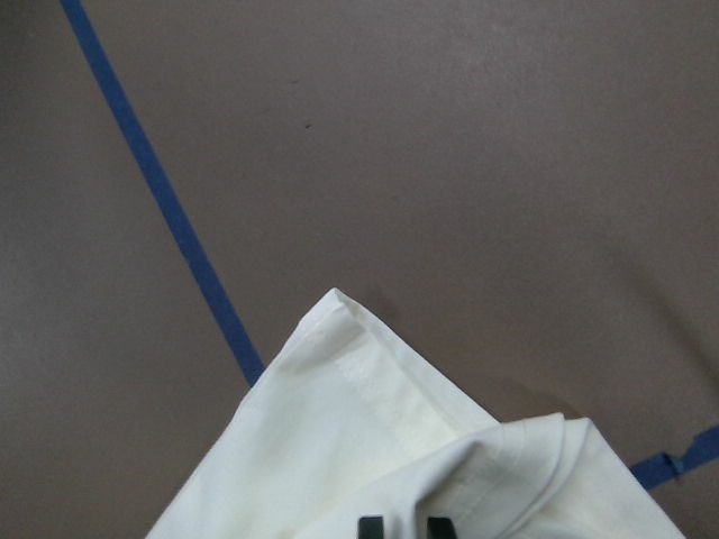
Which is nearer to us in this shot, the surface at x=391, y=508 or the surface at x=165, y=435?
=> the surface at x=391, y=508
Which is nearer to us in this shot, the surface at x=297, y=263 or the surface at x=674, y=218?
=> the surface at x=674, y=218
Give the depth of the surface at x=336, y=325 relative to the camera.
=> 213 mm
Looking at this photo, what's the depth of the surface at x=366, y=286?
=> 220 mm
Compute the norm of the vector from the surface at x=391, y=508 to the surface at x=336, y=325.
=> 71 mm
